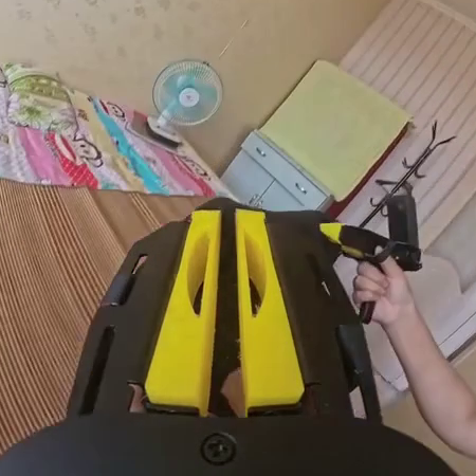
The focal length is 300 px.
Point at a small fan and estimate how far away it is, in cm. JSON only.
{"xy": [187, 91], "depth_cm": 139.2}
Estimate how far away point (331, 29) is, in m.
2.080
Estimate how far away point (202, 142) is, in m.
2.115
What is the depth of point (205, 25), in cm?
148.1
